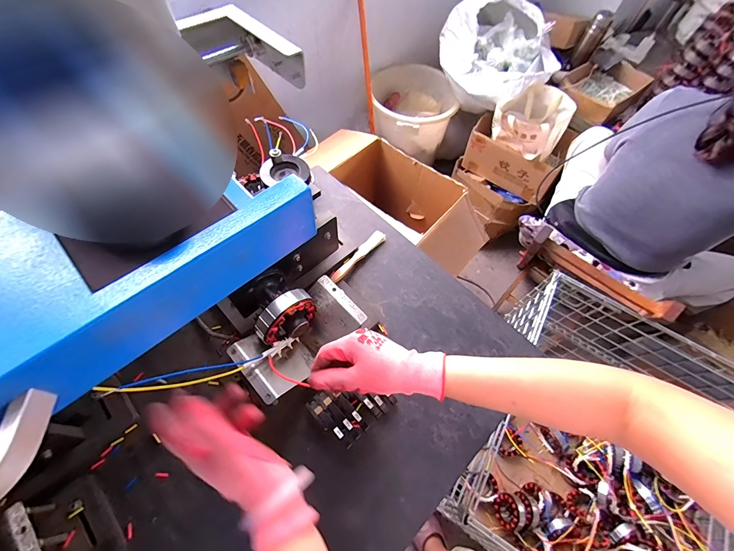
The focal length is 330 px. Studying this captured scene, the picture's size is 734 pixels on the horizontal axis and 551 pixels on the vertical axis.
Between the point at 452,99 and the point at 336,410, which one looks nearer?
the point at 336,410

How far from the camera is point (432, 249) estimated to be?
3.372 ft

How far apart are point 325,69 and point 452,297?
3.823 feet

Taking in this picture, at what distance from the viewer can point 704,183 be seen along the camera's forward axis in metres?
0.70

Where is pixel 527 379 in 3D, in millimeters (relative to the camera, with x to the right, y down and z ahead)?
(159, 104, 323)

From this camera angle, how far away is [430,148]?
1483 mm

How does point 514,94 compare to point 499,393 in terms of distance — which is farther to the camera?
point 514,94

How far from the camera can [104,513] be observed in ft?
1.31

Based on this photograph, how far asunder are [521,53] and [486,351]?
1241 mm

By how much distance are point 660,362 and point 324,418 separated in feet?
2.95

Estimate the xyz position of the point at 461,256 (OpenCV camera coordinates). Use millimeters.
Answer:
(317, -63, 1087)

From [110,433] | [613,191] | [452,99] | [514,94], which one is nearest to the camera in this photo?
[110,433]

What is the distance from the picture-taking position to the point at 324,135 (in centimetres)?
147.3

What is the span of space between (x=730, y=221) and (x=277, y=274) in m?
0.98

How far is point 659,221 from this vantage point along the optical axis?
807 mm

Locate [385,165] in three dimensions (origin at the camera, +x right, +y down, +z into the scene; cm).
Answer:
(7.0, -42.9, 126.6)

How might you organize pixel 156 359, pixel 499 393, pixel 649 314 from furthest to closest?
1. pixel 649 314
2. pixel 156 359
3. pixel 499 393

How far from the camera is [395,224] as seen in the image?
1.11m

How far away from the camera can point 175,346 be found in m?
0.52

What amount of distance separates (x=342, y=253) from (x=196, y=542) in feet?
1.50

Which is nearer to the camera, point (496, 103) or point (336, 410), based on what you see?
point (336, 410)

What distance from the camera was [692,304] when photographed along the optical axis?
1089 mm

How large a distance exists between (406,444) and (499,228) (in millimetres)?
1195
